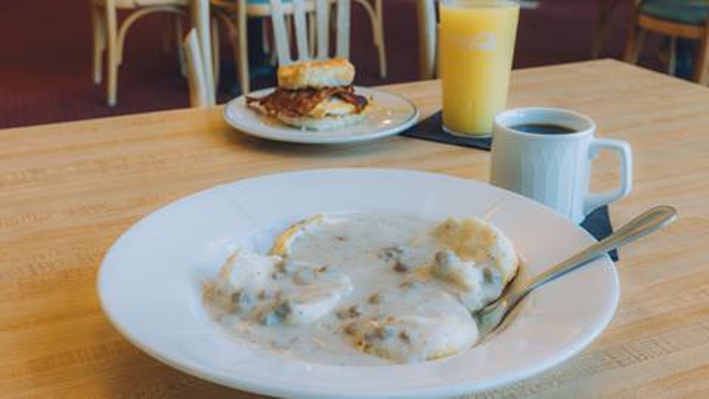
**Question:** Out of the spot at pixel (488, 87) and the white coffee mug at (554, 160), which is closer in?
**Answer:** The white coffee mug at (554, 160) is closest.

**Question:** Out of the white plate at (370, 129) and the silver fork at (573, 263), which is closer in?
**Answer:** The silver fork is closest.

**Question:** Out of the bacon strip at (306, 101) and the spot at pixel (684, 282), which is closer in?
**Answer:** The spot at pixel (684, 282) is closest.

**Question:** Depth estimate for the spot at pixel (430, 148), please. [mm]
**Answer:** About 1033 millimeters from the camera.

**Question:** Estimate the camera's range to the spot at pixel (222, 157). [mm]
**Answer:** The camera is 1005 millimeters from the spot at pixel (222, 157).

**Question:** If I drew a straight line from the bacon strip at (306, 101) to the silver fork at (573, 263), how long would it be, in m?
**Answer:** Roughly 0.379 meters in a straight line.

